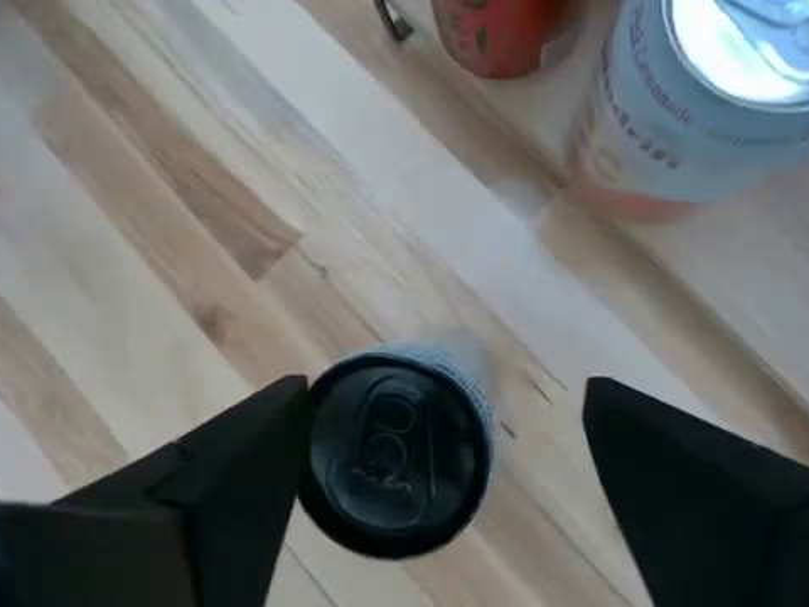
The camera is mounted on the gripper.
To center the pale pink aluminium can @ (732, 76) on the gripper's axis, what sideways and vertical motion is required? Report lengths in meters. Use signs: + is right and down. [0.062, -0.061]
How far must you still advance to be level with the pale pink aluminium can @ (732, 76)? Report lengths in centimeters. 3.3
